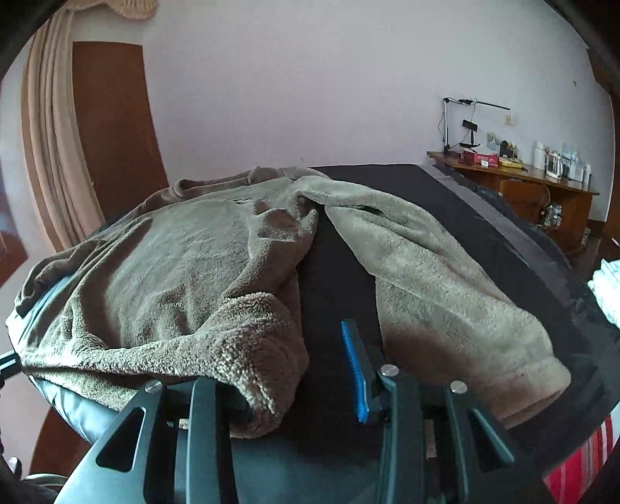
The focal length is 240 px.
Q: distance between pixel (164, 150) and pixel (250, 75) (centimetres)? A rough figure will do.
94 centimetres
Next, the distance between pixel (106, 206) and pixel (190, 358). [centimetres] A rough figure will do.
180 centimetres
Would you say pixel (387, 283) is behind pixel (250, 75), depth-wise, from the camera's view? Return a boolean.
false
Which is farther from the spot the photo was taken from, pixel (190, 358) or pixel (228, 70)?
pixel (228, 70)
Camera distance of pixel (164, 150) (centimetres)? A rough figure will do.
159 centimetres
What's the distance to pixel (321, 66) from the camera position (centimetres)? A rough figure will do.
118 centimetres
